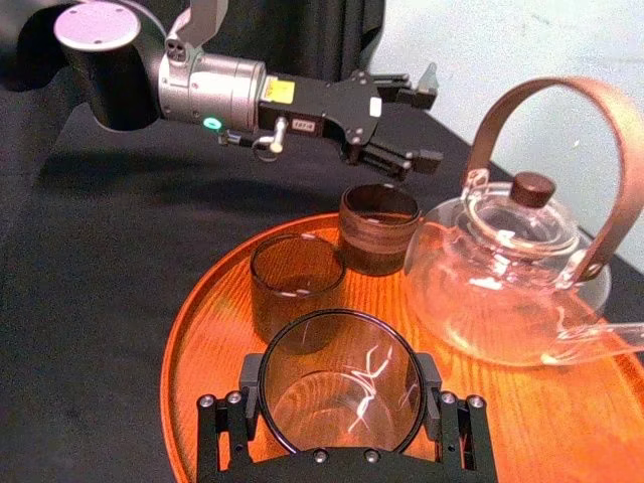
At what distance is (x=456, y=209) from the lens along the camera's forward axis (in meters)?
0.301

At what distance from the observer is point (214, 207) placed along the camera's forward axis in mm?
431

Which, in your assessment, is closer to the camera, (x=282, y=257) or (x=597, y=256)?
(x=597, y=256)

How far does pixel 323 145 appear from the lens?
58.4 centimetres

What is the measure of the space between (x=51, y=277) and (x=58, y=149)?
265mm

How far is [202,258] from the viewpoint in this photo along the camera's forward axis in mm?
363

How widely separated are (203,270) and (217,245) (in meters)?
0.038

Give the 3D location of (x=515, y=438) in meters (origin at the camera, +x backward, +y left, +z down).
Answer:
(-0.241, -0.117, 0.117)

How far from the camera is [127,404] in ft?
0.807

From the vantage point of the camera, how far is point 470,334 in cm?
27.0

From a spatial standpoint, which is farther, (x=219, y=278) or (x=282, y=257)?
(x=219, y=278)

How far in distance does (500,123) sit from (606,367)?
0.196 metres

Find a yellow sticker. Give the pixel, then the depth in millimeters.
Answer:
(279, 91), 317 millimeters

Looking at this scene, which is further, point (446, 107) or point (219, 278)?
point (446, 107)

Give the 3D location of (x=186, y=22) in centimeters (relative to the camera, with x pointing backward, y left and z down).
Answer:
(-26.3, 9.2, -15.1)

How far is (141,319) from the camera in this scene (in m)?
0.301

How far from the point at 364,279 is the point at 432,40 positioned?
562 millimetres

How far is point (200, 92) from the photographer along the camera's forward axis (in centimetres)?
30.0
